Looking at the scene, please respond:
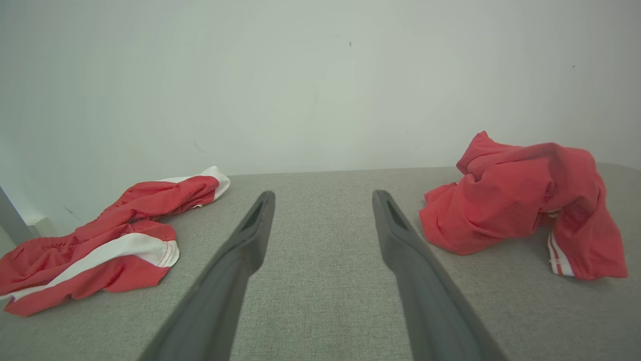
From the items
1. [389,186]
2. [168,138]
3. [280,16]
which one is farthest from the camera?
[168,138]

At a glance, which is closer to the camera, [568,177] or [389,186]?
[568,177]

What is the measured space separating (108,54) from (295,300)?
731mm

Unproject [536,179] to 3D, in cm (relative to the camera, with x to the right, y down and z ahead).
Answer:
(20.8, -1.2, 22.6)

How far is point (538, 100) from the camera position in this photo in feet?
2.009

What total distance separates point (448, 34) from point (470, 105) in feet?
0.598

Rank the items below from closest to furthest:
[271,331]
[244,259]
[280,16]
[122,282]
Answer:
1. [244,259]
2. [271,331]
3. [122,282]
4. [280,16]

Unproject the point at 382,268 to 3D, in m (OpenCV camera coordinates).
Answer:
(0.066, 0.082, 0.257)

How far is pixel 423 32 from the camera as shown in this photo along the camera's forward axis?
1.794 feet

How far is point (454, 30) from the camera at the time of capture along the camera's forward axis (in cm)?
54.5

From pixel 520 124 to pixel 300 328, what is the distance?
77.0cm

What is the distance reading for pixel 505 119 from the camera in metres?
0.634

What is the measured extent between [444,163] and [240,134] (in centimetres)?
57.2

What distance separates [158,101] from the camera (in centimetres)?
60.3

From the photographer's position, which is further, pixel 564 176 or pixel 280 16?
pixel 280 16

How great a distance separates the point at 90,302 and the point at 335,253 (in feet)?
0.880

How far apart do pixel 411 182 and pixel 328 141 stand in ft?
0.956

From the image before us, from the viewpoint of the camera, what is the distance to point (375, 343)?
0.647 ft

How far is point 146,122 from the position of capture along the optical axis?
62.5 cm

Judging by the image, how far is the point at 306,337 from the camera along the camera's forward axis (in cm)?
20.4

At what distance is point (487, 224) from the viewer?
243mm

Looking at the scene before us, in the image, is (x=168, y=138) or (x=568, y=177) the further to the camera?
(x=168, y=138)

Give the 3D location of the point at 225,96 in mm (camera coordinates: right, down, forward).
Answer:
(-239, -240, 601)
